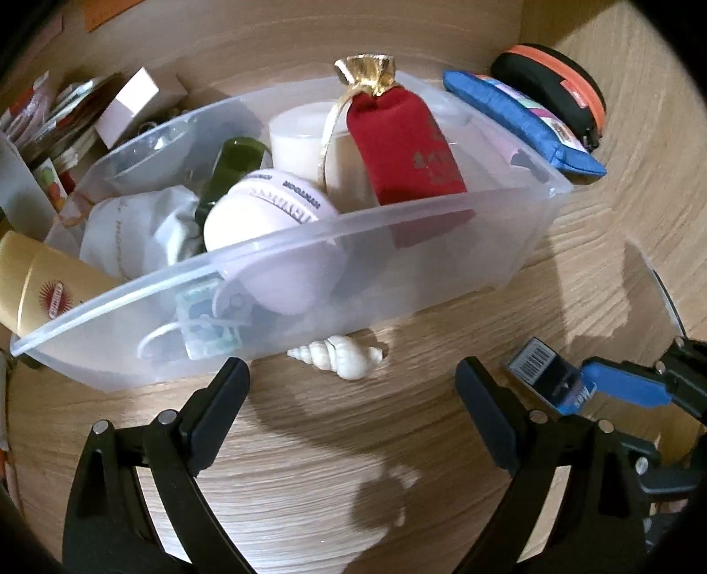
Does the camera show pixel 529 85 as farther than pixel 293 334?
Yes

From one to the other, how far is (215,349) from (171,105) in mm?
243

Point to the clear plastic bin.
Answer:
(442,212)

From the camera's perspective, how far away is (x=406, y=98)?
95 millimetres

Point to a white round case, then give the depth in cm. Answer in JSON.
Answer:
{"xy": [265, 207], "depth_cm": 8.5}

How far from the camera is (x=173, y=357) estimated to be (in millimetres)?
95

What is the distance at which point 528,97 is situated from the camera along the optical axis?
0.622 feet

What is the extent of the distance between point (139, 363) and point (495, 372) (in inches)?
6.55

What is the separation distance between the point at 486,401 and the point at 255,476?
9.8cm

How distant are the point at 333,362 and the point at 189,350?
6.2 centimetres

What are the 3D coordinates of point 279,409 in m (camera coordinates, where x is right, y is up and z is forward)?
(-0.033, -0.054, 0.108)

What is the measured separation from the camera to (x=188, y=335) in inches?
3.32

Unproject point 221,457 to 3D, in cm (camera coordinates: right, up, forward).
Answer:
(-6.0, -7.7, 9.4)

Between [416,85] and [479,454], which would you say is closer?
[479,454]

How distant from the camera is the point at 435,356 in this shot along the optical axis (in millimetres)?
121

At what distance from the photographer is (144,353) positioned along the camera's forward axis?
0.276 feet

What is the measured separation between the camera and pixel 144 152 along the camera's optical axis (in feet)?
0.464

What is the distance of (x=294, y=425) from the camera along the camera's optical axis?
0.342 ft

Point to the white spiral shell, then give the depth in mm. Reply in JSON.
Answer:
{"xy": [338, 355], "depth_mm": 111}

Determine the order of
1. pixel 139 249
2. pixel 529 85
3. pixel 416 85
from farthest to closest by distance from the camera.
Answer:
pixel 529 85
pixel 416 85
pixel 139 249
